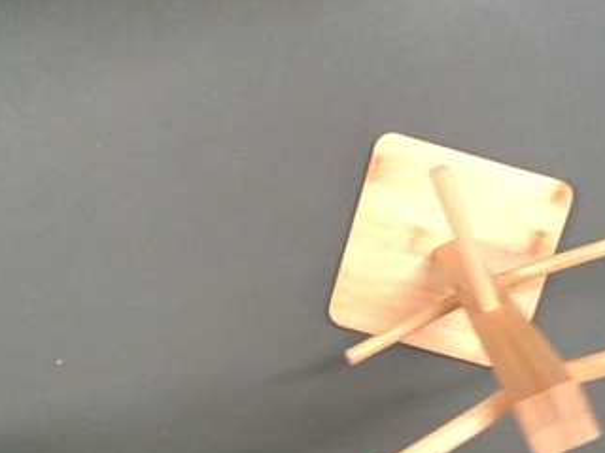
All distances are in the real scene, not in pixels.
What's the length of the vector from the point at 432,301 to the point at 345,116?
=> Roughly 0.165 m
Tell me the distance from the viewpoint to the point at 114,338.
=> Roughly 0.628 m
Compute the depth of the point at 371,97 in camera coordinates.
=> Roughly 0.587 m
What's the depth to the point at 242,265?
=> Roughly 0.611 m
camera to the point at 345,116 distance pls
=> Roughly 0.590 m
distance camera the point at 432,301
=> Roughly 0.592 m
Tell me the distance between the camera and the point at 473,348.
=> Roughly 0.602 m
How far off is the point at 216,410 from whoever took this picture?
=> Roughly 0.628 m
